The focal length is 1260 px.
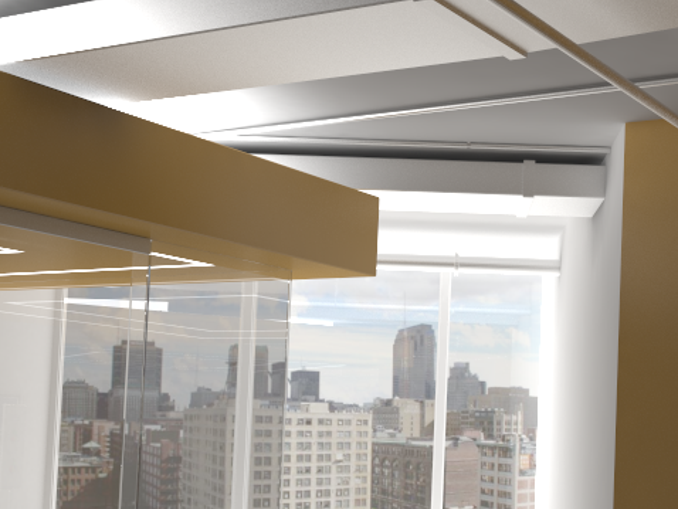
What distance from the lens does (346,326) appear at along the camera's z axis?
59.9 feet

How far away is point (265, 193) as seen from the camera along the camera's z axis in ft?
32.2

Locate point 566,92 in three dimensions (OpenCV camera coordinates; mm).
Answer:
(1671, -1181, 9285)

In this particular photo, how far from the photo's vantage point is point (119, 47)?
7.32 metres

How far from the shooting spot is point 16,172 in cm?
780

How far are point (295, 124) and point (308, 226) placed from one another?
3.18 ft

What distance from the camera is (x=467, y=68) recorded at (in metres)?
8.96

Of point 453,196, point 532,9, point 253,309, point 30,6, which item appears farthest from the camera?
point 453,196

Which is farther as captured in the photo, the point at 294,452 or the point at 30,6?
the point at 294,452

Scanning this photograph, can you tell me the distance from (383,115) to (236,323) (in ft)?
6.73

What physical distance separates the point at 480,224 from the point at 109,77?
8024 mm

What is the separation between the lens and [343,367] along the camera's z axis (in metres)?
18.2

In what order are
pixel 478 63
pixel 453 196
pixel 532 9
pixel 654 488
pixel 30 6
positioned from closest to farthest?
pixel 532 9
pixel 30 6
pixel 478 63
pixel 654 488
pixel 453 196

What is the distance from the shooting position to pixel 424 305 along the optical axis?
18208 mm

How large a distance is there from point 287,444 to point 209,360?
8.39 m

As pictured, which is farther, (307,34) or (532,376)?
(532,376)

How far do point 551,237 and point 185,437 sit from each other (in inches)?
301

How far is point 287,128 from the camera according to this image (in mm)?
10745

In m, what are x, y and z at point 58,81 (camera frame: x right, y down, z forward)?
(-1.76, -1.08, 8.15)

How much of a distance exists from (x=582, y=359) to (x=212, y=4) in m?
6.82

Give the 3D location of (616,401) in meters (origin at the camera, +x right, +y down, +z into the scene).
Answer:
(2.21, 1.17, 9.88)

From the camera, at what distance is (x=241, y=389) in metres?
10.2

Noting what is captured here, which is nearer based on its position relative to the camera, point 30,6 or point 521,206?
point 30,6
